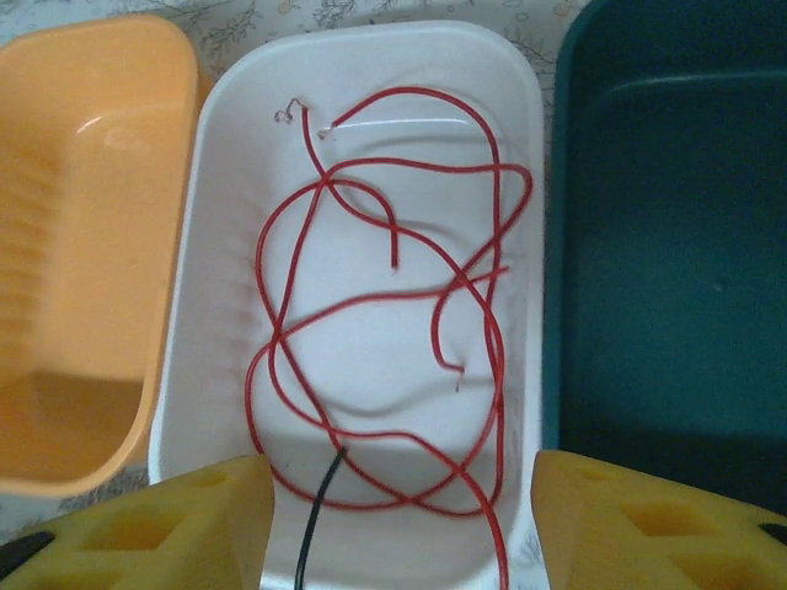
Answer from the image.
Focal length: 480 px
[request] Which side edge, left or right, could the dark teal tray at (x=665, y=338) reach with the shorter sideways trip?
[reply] Right.
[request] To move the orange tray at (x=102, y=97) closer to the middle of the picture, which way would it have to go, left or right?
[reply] Right.
